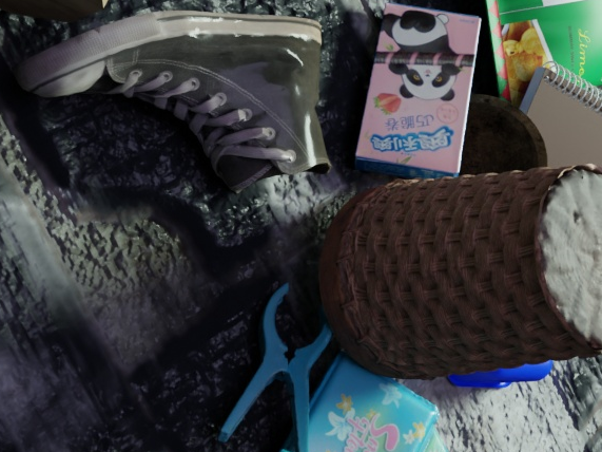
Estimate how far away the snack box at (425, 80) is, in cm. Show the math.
Opposite edges: (430, 8), (405, 177)
Physical size ≈ 14.7 cm
Size in pixels = √((430 − 405)² + (177 − 8)²) = 171 px
Focal length ≈ 970 px
Distance from the camera = focal length × physical size / size in pixels = 970 × 14.7 / 171 = 83.4 cm
